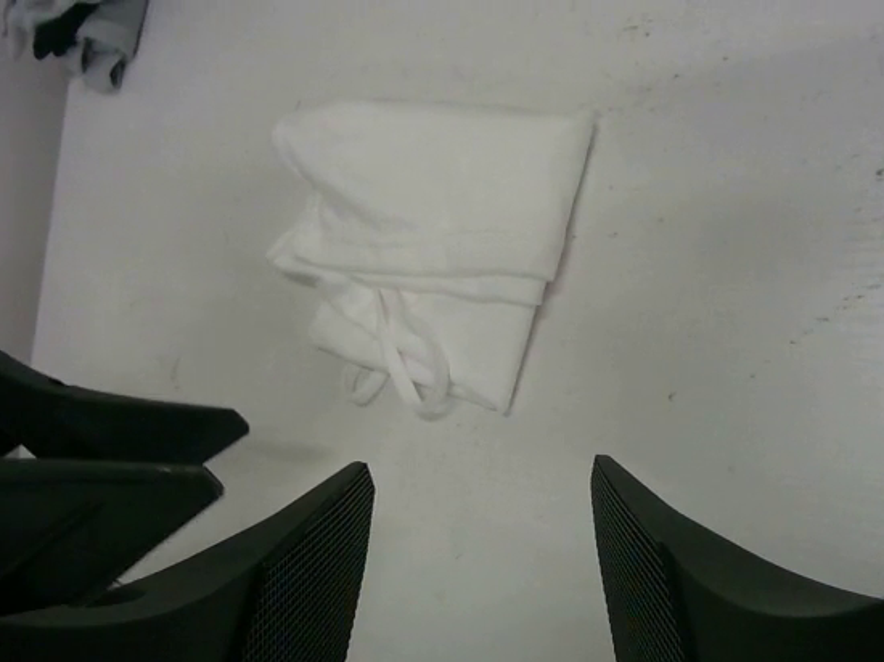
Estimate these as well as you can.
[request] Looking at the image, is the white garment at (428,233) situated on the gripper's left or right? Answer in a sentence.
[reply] It's left for the white garment at (428,233).
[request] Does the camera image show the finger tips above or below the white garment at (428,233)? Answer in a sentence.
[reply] In the camera image, the finger tips are below the white garment at (428,233).
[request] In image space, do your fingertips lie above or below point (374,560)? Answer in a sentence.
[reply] The fingertips appear above point (374,560) in the image.
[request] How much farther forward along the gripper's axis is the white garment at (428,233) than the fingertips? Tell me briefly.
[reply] 157 millimetres forward.
